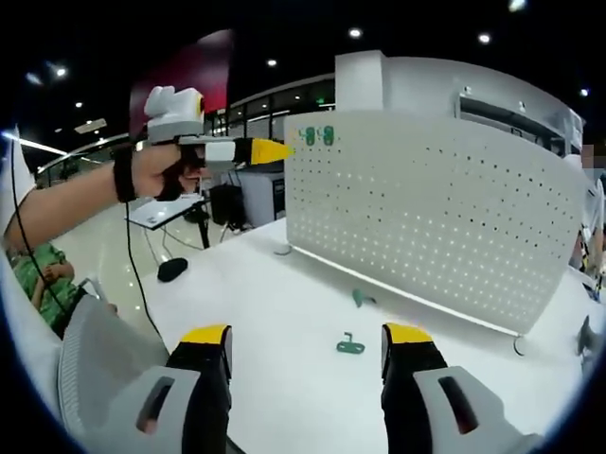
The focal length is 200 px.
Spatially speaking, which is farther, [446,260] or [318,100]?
[318,100]

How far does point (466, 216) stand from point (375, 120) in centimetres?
23.9

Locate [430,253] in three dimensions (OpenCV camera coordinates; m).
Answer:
(0.238, 0.039, 0.330)

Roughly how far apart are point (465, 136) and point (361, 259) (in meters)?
0.341

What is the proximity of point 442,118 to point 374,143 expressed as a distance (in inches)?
5.60

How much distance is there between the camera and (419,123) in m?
0.264

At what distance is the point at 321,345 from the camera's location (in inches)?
11.47

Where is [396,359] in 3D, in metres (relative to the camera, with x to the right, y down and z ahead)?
(0.037, 0.052, 0.064)

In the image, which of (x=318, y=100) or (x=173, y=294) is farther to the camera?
(x=318, y=100)

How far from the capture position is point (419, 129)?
268 millimetres

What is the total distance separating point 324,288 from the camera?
427 mm

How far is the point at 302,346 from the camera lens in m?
0.290

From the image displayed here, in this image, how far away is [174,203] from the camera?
670 millimetres

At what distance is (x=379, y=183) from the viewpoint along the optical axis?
35.8 cm

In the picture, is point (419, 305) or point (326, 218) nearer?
point (419, 305)

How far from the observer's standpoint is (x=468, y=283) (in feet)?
0.938

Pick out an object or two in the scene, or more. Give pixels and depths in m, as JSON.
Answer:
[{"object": "white table", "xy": [275, 312], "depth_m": 0.361}]

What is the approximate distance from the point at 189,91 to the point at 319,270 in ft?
1.478
